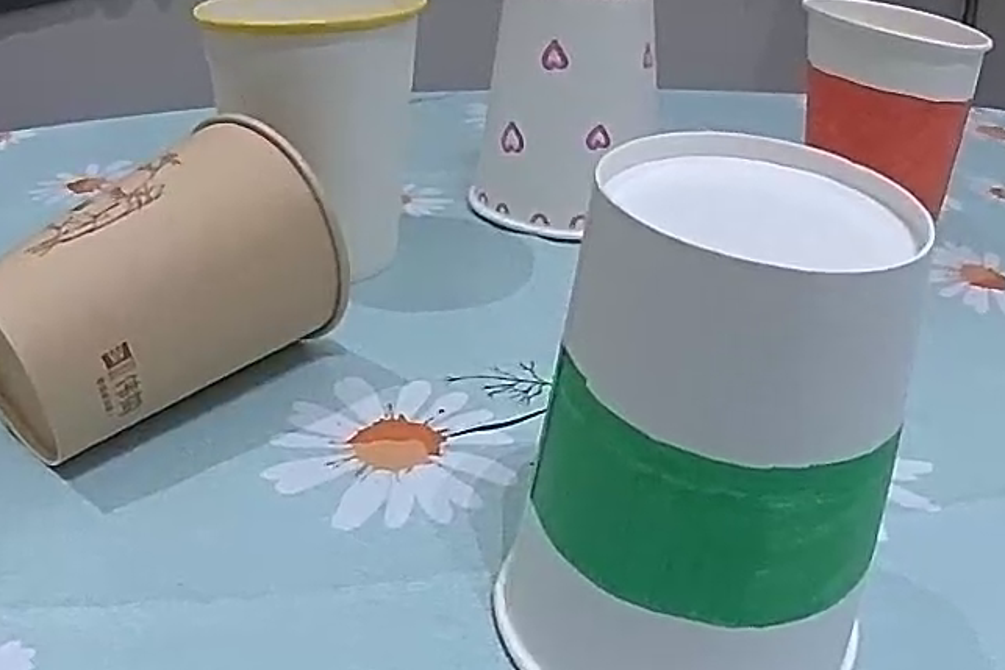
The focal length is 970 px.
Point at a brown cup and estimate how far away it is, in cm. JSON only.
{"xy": [213, 253], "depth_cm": 22.7}
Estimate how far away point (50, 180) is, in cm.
41.6
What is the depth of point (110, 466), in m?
0.23
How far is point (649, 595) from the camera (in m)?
0.15
